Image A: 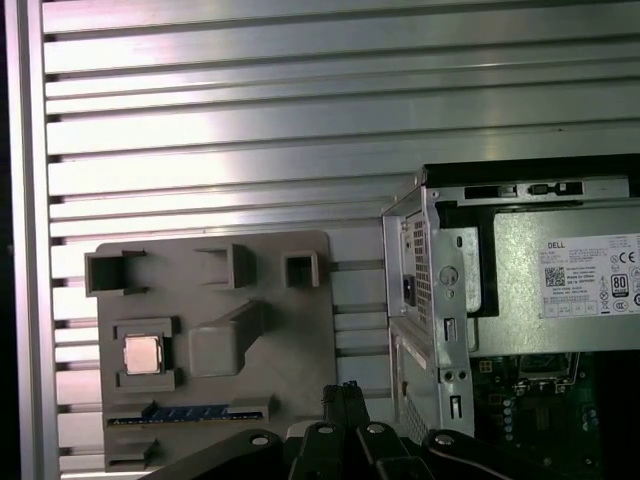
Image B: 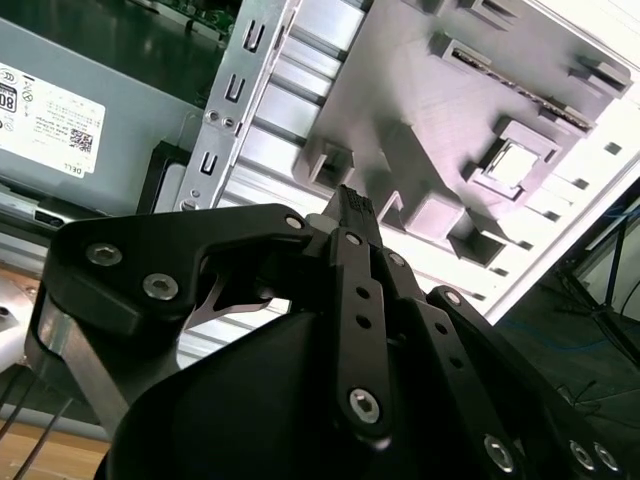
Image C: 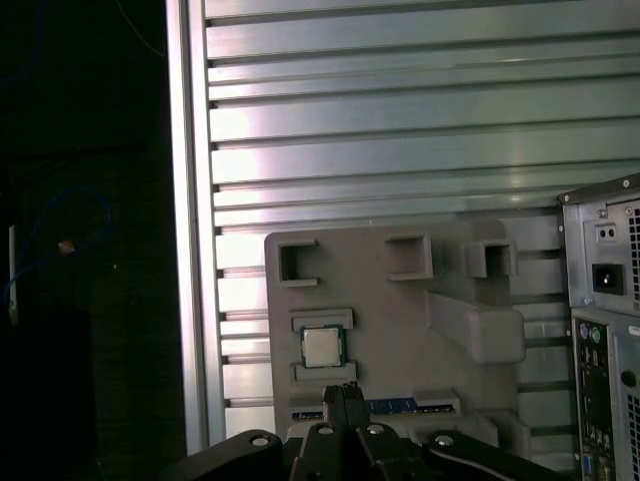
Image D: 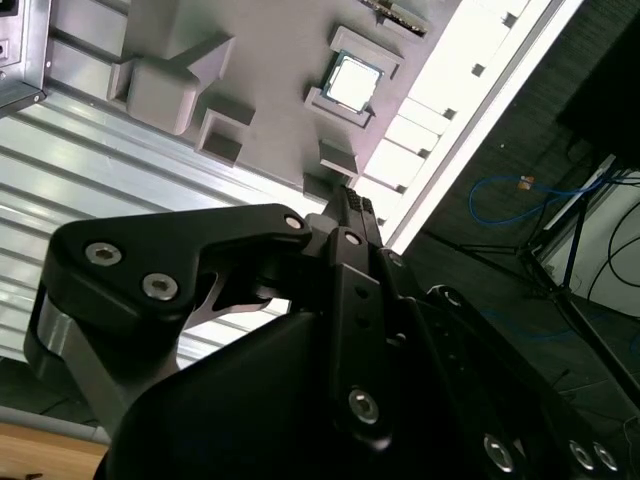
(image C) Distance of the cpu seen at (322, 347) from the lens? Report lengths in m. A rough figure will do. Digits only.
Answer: 0.34
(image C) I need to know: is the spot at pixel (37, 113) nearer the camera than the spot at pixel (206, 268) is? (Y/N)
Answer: N
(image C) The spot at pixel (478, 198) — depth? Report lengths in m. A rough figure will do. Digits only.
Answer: 0.36
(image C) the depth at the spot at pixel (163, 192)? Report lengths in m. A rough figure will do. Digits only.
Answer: 1.24
